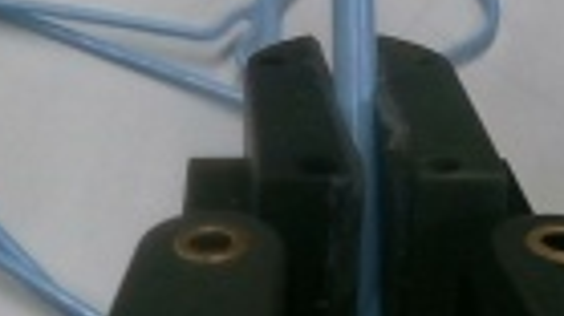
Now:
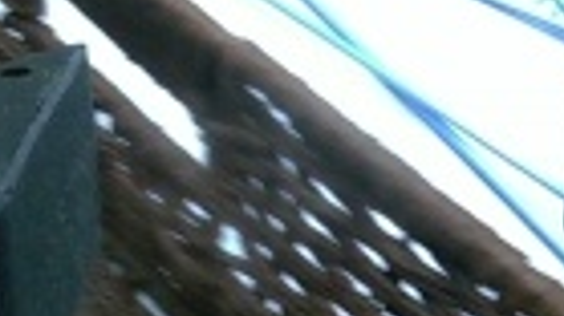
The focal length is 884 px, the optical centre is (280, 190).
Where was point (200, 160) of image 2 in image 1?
out of view
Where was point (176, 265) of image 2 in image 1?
out of view
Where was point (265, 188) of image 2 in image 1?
out of view
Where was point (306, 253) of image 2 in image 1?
out of view
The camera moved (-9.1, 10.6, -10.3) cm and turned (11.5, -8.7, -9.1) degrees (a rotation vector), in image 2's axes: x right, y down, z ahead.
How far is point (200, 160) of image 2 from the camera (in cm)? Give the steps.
In image 1: out of view, so can't triangulate
Estimated depth ≈ 23.2 cm
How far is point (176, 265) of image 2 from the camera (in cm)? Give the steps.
In image 1: out of view, so can't triangulate
Estimated depth ≈ 25.2 cm
